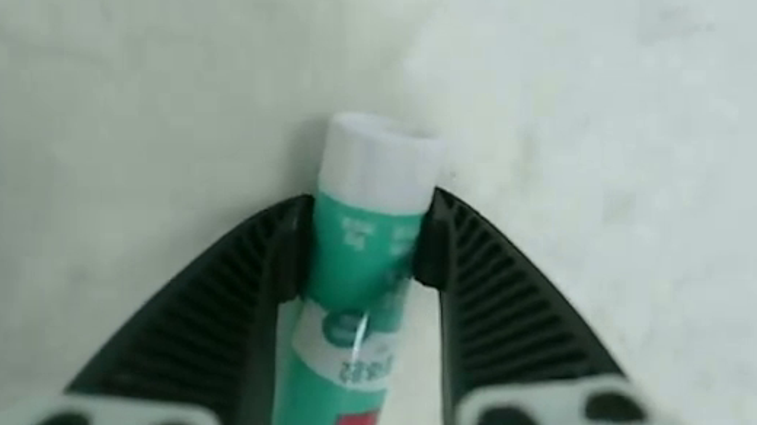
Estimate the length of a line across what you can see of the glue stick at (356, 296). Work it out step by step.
Real span ≈ 2.0 cm
Edges: (307, 287), (402, 306)
Span in the image = sqrt((402 - 307)^2 + (306 - 287)^2) = 97 px
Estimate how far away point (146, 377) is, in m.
0.088
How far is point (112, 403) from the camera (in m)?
0.078
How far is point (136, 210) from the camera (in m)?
0.145
